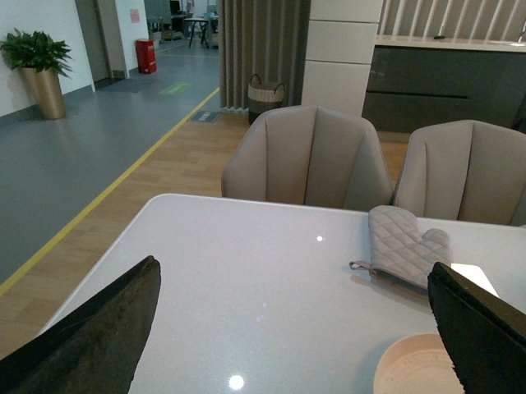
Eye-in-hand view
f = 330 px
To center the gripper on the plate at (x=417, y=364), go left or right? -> I'm going with right.
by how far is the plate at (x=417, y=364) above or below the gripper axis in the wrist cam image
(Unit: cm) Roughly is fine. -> Offset is 34 centimeters down.
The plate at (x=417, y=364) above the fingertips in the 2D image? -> No.
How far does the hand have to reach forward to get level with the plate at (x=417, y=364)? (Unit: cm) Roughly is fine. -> About 19 centimeters, forward only.
